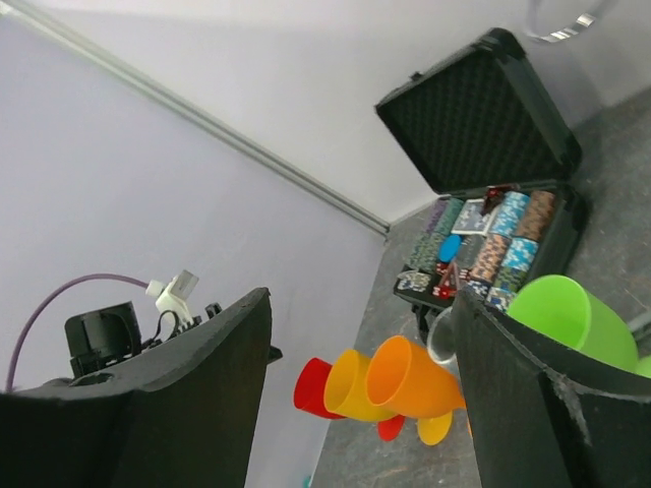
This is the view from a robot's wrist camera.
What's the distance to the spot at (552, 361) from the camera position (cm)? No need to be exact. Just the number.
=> 8
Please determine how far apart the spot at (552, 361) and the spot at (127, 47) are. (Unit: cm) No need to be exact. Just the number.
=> 105
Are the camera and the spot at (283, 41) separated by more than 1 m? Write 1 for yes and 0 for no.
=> 0
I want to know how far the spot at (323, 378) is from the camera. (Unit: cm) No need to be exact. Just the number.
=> 68
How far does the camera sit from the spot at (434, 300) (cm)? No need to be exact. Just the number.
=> 68
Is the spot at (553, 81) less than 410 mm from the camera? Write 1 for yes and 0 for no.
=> 0
